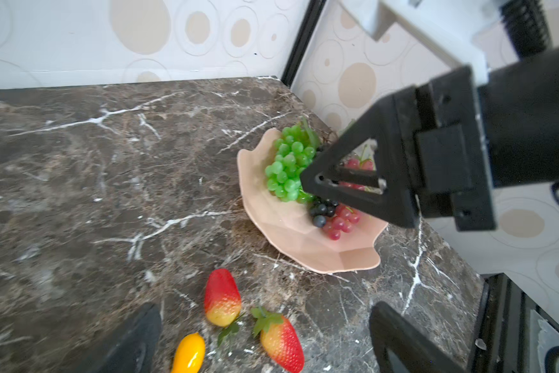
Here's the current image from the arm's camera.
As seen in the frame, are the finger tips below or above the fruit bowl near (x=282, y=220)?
below
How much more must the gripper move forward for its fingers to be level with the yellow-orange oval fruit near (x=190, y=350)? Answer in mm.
62 mm
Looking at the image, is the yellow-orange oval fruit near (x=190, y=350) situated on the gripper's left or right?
left
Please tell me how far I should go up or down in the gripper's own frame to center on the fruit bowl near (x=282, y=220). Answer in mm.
down 109 mm
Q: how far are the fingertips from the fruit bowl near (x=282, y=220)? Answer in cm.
26.1 cm
